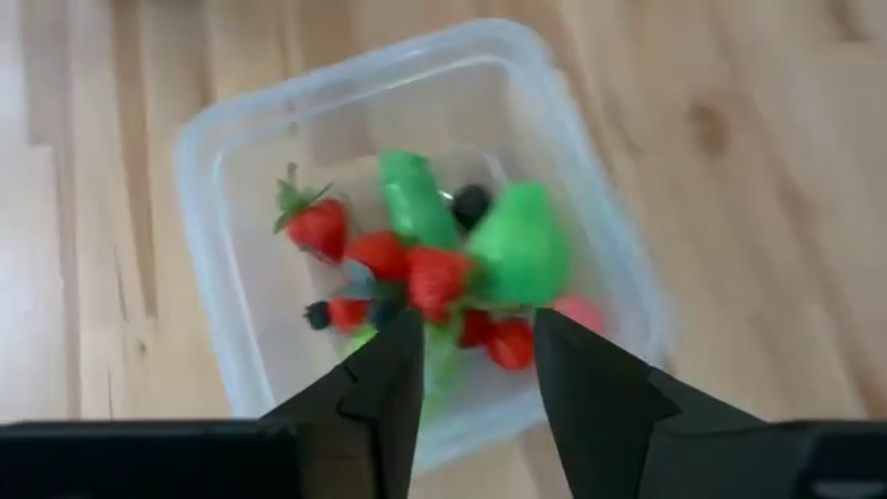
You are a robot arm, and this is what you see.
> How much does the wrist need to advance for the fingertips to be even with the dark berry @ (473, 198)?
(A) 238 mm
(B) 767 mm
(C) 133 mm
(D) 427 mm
(C)
